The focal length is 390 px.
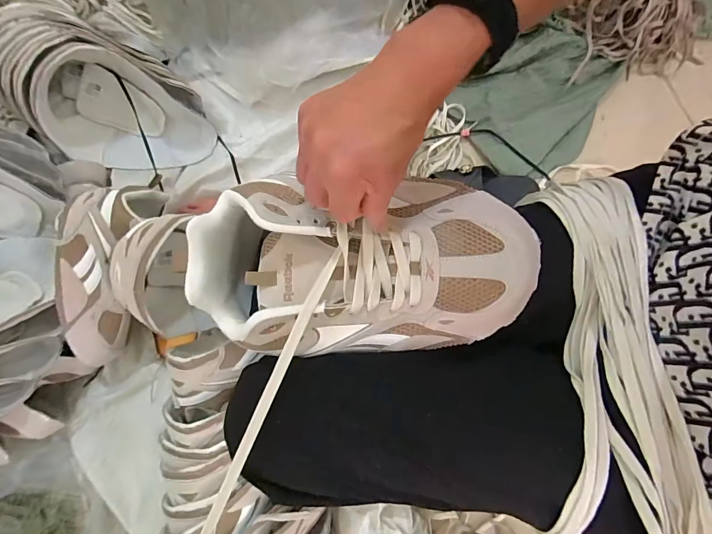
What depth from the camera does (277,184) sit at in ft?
1.017

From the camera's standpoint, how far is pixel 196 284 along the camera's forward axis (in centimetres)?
29.5

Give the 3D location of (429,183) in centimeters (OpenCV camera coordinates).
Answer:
(6.3, -7.1, 32.5)

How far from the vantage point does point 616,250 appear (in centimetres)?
29.8

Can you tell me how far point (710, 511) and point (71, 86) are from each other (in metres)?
0.975

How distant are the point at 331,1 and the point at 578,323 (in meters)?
0.662

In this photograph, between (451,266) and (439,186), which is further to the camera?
(439,186)

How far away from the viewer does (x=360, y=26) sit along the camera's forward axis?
27.85 inches

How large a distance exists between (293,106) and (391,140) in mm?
545

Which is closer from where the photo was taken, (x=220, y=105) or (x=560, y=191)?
(x=560, y=191)

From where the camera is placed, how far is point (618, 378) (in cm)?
29.0

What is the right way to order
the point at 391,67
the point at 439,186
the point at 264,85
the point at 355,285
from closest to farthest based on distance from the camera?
the point at 391,67
the point at 355,285
the point at 439,186
the point at 264,85

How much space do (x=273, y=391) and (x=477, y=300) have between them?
0.159 m

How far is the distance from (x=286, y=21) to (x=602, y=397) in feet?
2.300

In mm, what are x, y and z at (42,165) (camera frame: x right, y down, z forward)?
(-480, -156, 596)

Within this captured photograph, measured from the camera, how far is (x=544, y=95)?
2.372 ft

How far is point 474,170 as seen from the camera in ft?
2.040

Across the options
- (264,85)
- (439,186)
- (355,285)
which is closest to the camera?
(355,285)

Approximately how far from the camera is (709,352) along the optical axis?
25.4 centimetres

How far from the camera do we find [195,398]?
0.505m

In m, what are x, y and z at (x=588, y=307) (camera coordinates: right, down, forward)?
(0.191, 0.033, 0.314)

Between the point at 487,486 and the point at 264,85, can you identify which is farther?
the point at 264,85

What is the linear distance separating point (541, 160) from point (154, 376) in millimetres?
778
